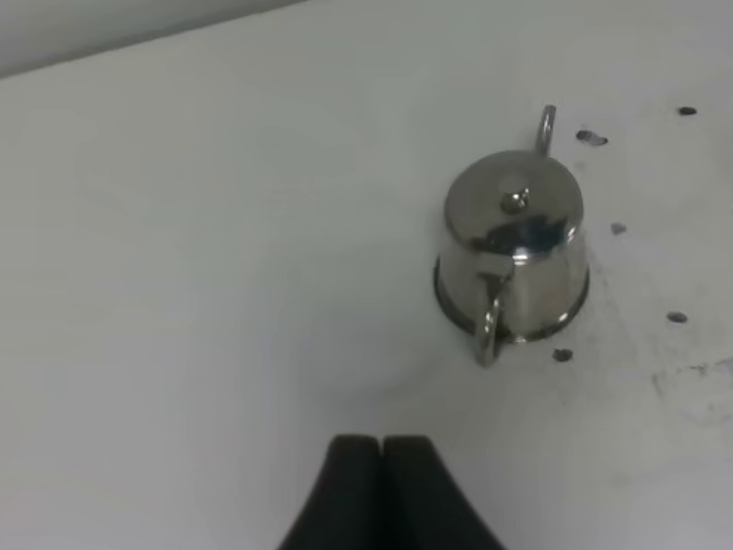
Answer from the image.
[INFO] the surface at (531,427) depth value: 20.1 in
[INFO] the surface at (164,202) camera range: 24.8 in
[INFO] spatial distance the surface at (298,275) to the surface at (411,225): 3.2 in
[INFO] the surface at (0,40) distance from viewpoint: 30.2 in
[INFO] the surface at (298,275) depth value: 22.9 in
